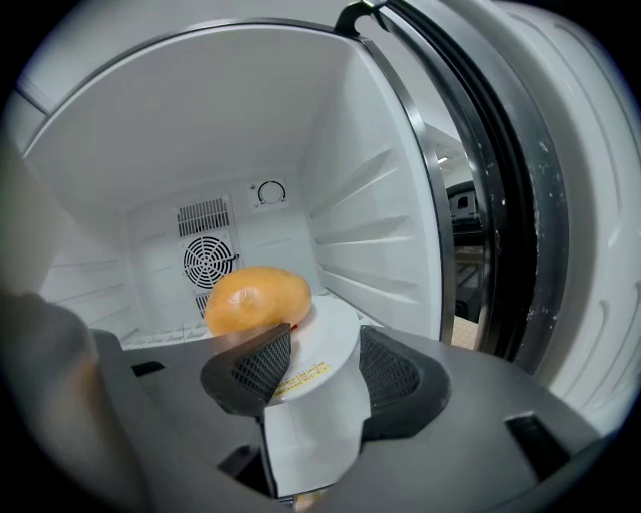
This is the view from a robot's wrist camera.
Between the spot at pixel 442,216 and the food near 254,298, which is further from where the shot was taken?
the food near 254,298
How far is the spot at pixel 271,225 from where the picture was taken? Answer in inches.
9.7 in
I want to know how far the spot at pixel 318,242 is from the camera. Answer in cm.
23.5 cm
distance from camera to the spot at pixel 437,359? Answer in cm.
5.0 cm
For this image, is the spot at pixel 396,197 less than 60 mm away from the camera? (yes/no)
no
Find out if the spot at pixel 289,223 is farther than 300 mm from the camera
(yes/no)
no
